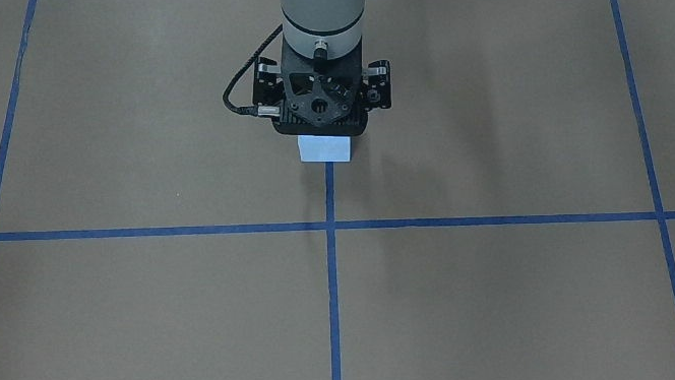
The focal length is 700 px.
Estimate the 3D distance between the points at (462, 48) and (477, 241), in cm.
26.6
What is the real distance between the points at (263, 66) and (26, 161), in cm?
34.5
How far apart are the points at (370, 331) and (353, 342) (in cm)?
2.3
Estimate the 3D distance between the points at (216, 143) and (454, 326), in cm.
36.4
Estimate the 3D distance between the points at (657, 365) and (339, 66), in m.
0.490
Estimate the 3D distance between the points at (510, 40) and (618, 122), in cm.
18.0
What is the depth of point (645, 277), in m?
0.826
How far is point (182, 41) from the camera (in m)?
0.928
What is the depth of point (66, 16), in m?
0.932
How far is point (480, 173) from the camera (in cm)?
87.5
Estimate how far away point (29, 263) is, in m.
0.799
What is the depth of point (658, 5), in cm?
99.2
